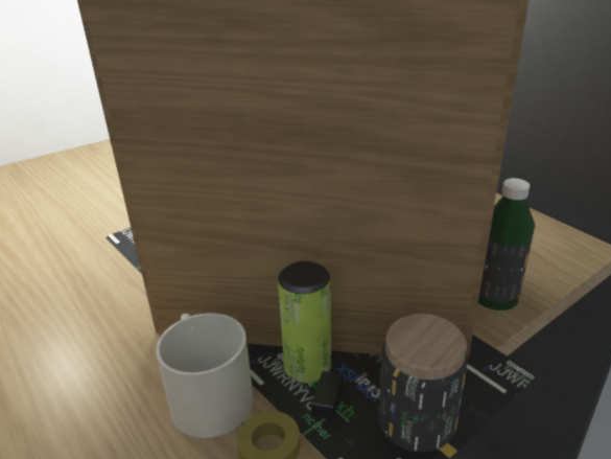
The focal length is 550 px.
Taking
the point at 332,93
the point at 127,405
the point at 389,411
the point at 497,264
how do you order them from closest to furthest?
1. the point at 332,93
2. the point at 389,411
3. the point at 127,405
4. the point at 497,264

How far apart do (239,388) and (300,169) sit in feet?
0.731

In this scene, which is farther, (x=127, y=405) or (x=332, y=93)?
(x=127, y=405)

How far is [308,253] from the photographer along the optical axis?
0.585 m

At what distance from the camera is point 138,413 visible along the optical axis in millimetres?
593

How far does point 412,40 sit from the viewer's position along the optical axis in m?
0.450

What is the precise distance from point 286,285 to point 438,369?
16.8 centimetres

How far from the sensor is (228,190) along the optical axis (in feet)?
1.844

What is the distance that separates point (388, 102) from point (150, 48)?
0.214 meters

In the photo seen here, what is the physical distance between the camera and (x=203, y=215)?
0.584 m

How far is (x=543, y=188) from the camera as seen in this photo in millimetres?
967

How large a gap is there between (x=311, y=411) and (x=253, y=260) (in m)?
0.169

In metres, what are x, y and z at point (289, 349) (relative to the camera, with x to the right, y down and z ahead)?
(-0.016, 0.128, 0.591)

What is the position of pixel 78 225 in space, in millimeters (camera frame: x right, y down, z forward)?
(-360, -7, 919)

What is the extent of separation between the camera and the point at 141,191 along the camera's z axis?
0.582 metres

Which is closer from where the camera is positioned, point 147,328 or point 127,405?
point 127,405

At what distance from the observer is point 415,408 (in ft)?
1.623
